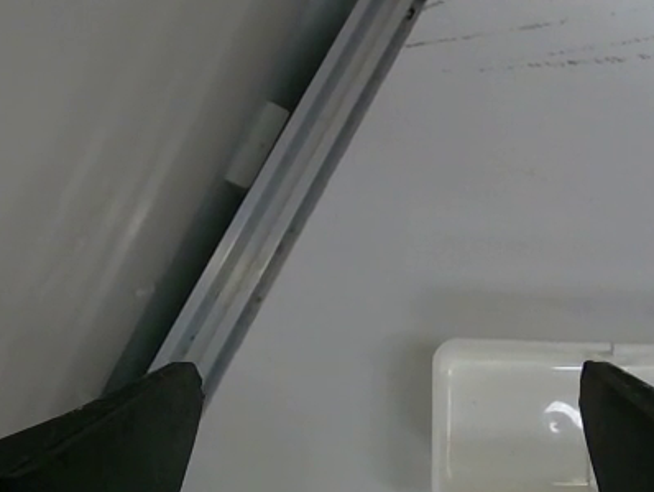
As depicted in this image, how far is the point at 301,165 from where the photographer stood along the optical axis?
469 millimetres

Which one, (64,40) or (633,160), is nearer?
(64,40)

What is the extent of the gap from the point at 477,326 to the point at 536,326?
0.132ft

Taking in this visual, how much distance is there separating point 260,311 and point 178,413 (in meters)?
0.30

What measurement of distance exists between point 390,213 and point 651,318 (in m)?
0.19

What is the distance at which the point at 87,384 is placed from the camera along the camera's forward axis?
0.48 metres

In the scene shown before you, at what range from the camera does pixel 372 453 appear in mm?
411

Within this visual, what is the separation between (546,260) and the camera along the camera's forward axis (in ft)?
1.41

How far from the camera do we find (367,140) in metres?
0.47

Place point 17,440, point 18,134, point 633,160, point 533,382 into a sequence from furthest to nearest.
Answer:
point 633,160 > point 533,382 > point 18,134 > point 17,440

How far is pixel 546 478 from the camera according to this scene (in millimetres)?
394

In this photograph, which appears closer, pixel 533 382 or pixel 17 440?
pixel 17 440

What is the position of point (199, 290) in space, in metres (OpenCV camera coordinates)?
(-0.087, 0.032, 0.462)

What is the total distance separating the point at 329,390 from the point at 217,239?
159 millimetres

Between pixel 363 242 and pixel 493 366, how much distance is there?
4.82 inches

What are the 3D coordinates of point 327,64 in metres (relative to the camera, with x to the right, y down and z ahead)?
(0.002, -0.134, 0.499)

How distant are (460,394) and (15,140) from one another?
288 mm

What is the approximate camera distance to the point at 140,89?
1.268 feet

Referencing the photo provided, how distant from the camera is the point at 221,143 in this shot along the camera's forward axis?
521 millimetres

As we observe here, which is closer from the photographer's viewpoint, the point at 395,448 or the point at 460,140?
the point at 395,448

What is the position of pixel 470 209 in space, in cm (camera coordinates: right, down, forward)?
(10.1, -2.5, 44.5)

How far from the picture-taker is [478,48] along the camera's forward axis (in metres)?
0.47

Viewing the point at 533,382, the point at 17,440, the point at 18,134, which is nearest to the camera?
the point at 17,440
